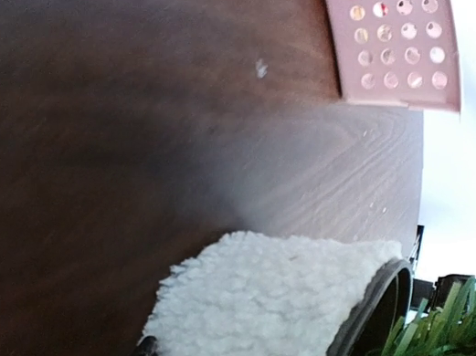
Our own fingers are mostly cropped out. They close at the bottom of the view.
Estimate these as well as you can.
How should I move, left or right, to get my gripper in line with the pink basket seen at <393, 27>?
That's right.

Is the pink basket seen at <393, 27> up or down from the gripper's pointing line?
Move the gripper up.

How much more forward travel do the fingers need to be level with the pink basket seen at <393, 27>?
Approx. 10.8 cm.

